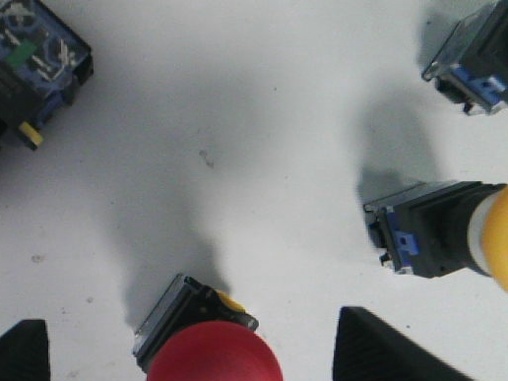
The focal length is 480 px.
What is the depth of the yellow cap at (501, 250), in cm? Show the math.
True size: about 2.8 cm
Opposite edges: (501, 191), (501, 285)
Size in the image = 285 - 191 = 94 px
Distance = focal length * true size / size in the image = 480 * 2.8 / 94 = 14.3 cm
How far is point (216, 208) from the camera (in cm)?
21.0
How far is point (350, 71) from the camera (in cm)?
21.7
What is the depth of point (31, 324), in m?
0.10
